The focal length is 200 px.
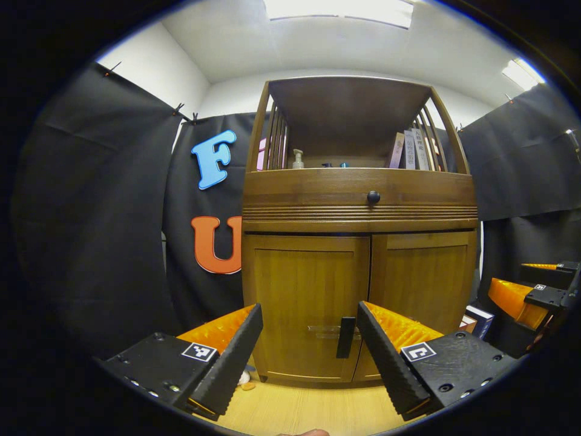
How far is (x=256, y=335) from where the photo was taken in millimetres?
122

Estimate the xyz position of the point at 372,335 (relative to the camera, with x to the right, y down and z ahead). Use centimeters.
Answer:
(5.0, 8.8, 9.6)

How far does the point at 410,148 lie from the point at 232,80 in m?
1.924

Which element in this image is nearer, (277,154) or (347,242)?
(347,242)

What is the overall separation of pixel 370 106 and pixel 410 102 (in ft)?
0.514

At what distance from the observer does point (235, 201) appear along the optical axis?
2.842 ft

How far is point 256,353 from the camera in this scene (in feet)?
1.279

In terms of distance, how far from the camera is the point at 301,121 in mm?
714

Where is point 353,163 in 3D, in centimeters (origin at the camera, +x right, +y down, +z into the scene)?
(26.4, -26.9, 77.0)

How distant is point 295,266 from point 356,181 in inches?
9.12

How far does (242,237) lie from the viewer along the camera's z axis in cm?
39.7

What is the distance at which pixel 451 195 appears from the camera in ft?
1.052

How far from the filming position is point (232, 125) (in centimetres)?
92.7

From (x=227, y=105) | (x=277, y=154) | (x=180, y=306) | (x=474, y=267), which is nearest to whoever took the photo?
(x=474, y=267)

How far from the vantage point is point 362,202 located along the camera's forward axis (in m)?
0.365

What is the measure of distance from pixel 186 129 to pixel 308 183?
965 millimetres

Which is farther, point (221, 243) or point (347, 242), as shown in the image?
point (221, 243)

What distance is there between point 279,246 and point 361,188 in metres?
0.211

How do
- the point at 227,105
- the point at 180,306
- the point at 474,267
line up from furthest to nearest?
1. the point at 227,105
2. the point at 180,306
3. the point at 474,267

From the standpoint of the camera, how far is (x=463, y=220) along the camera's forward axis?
29.9 centimetres

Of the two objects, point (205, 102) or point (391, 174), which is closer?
point (391, 174)

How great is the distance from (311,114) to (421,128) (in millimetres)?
449

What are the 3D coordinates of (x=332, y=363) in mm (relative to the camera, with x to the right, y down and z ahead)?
(91, 426, 358)
